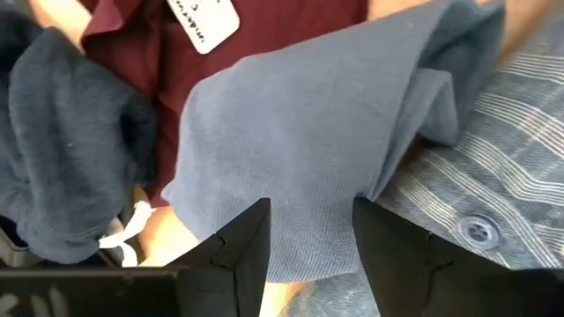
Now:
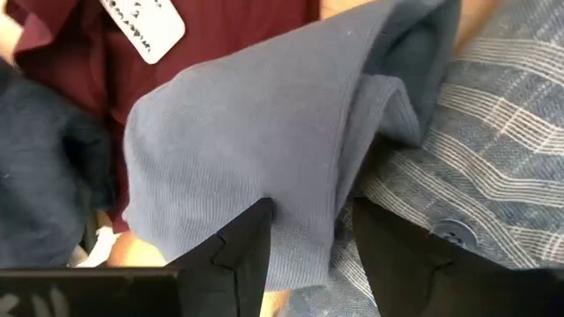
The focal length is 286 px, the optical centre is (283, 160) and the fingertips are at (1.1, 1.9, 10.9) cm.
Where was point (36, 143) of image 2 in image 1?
[99, 118]
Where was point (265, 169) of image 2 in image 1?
[310, 155]
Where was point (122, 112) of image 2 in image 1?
[170, 96]
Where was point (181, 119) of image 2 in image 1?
[235, 105]
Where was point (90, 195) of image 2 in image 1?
[135, 170]
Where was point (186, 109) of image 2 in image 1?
[240, 96]
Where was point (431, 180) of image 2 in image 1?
[462, 177]
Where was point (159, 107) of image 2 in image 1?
[215, 93]
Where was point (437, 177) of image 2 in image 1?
[469, 175]
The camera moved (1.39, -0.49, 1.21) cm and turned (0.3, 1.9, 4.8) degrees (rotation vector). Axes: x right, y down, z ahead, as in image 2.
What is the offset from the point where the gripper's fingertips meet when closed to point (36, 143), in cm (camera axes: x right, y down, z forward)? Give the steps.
Match in image 1: (99, 118)
Lens distortion: small
Without the rotation = (99, 118) rotated by (-0.3, -1.9, -4.8) degrees = (83, 135)
Disparity in x = 83 - 36 = 47 px
Pixels from centre = 83 - 283 = -200 px
Depth = (focal length * move right - pixels from centre * move ahead) / disparity = (286 * 1.39 - (-200) * 1.21) / 47 = (397.54 - (-242)) / 47 = 639.54 / 47 = 13.6 cm
Right of the camera ~ -11.9 cm
Down from the camera ~ -0.8 cm
Offset = (right, down, depth) - fingertips = (-11.9, -0.8, 13.6) - (1.1, 1.9, 10.9) = (-13.0, -2.7, 2.7) cm
If I closed now, would that point be between the fingertips? no
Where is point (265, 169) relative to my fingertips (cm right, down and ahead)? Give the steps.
Match in image 1: (310, 155)
Lens distortion: small
Without the rotation = (310, 155) rotated by (-0.3, -1.9, -4.8) degrees = (300, 155)
Disparity in x = 300 - 265 = 35 px
Pixels from centre = 300 - 283 = 17 px
Depth = (focal length * move right - pixels from centre * move ahead) / disparity = (286 * 1.39 - 17 * 1.21) / 35 = (397.54 - 20.57) / 35 = 376.97 / 35 = 10.8 cm
Right of the camera = (x - centre x) * depth / focal length = (265 - 283) * 10.8 / 286 = -0.7 cm
Down from the camera = (y - centre y) * depth / focal length = (169 - 160) * 10.8 / 286 = 0.3 cm
Offset = (right, down, depth) - fingertips = (-0.7, 0.3, 10.8) - (1.1, 1.9, 10.9) = (-1.8, -1.6, -0.1) cm
If I closed now, would that point be between the fingertips? maybe
